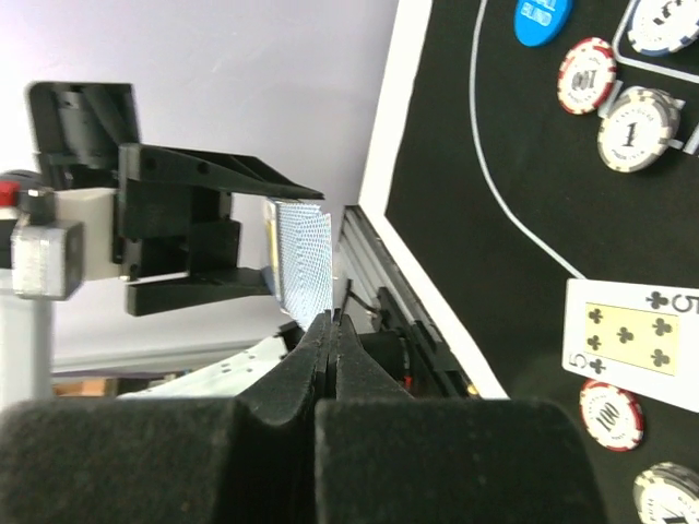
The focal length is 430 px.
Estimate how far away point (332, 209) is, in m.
0.72
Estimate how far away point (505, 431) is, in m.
0.03
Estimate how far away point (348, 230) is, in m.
0.72
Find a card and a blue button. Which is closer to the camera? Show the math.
Card: at (629, 335), depth ≈ 25.1 cm
Blue button: at (540, 19), depth ≈ 29.8 cm
Comparison: 25.1 < 29.8
Closer: card
